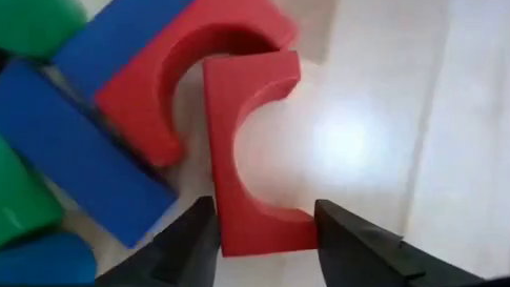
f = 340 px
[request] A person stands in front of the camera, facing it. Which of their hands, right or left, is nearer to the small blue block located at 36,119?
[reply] Right.
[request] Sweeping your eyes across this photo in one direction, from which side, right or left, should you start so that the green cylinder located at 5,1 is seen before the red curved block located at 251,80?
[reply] Left.
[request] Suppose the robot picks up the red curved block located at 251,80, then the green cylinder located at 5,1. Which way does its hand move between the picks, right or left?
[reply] Left.
